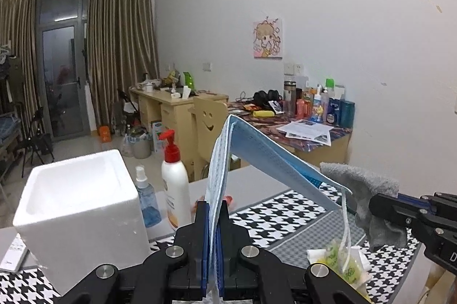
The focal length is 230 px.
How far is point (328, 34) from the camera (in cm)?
108.2
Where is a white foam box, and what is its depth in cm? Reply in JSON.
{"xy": [77, 206], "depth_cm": 22.6}
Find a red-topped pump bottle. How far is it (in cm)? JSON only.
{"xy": [174, 183], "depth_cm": 36.9}
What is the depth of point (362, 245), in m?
0.337
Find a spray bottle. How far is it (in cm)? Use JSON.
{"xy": [145, 198], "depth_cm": 41.0}
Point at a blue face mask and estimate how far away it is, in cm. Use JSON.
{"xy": [267, 158], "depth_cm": 13.0}
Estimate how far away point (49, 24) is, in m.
2.532
